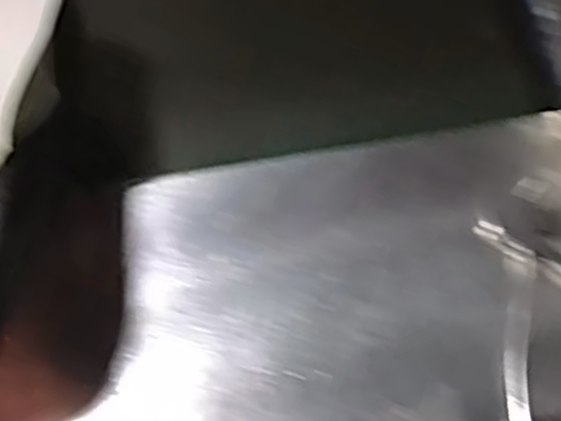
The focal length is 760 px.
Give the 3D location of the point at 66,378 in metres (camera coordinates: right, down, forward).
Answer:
(-0.172, 0.135, 0.599)

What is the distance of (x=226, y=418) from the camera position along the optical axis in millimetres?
519

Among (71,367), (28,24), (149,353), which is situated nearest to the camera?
(28,24)

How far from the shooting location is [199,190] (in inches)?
21.50

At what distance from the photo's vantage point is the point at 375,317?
0.524 metres

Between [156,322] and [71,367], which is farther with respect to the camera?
[71,367]

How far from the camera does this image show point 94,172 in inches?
23.58

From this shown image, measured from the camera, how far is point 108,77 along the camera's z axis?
611mm

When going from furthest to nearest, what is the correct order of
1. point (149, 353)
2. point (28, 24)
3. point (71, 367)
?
point (71, 367), point (149, 353), point (28, 24)

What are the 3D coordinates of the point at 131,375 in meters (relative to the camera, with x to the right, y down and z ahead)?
(-0.105, 0.116, 0.526)

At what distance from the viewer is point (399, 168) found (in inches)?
22.36

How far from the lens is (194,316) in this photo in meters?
0.534

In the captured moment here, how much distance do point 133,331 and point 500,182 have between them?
29.5 centimetres

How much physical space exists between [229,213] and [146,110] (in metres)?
0.137

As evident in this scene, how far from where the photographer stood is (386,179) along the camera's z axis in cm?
55.9

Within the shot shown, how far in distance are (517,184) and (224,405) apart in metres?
0.272

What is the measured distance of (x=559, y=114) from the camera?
1.963ft

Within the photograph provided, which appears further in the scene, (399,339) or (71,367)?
(71,367)

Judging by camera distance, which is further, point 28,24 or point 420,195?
point 420,195

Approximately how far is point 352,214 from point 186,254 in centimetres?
12.2

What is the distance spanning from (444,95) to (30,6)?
0.348 meters

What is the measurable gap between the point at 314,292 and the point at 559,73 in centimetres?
28.0

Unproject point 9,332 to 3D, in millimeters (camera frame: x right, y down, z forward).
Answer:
(-206, 93, 571)
